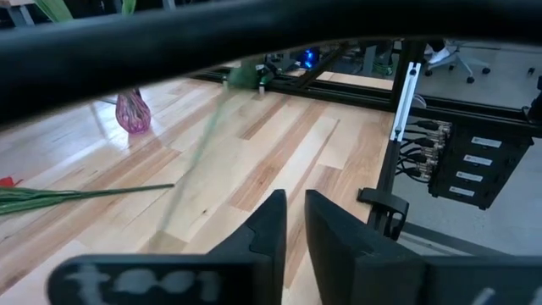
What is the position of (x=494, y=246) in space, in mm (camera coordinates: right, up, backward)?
(1036, -424, -1263)

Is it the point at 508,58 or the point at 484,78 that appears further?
the point at 508,58

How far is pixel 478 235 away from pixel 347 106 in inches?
46.89

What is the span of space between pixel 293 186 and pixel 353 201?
8.6 centimetres

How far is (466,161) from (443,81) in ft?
8.817

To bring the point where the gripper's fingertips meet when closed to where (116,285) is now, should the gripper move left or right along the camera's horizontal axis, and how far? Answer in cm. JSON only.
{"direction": "left", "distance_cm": 3.0}

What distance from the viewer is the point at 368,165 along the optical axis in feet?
1.436

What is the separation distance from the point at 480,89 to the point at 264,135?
292.1cm

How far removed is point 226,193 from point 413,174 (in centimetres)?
48.6

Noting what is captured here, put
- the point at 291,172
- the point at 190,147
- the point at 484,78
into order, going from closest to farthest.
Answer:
the point at 291,172, the point at 190,147, the point at 484,78

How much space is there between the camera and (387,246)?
0.062 metres

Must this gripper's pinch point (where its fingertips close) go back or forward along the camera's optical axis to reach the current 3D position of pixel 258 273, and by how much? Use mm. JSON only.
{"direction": "back", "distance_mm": 69}

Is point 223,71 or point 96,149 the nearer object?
point 96,149

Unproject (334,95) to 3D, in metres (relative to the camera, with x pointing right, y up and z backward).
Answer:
(0.140, 0.134, -0.617)

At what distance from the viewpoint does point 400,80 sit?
1.757 ft

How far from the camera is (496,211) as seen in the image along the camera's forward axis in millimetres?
1430

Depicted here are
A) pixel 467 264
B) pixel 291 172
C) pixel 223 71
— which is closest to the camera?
pixel 467 264

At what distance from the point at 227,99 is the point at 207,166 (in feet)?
0.819

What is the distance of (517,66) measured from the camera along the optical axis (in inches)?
118.58

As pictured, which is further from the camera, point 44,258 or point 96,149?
point 96,149

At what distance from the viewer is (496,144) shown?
19.95 inches

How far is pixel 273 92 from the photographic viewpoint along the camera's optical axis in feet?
2.227

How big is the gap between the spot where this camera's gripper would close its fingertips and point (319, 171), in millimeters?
326

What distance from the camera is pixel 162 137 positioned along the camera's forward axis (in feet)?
1.714

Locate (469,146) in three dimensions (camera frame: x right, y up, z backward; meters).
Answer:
(0.385, 0.017, -0.531)

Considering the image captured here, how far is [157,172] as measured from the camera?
17.27 inches

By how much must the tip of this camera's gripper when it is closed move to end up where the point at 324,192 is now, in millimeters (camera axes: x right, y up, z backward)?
(64, -34, -281)
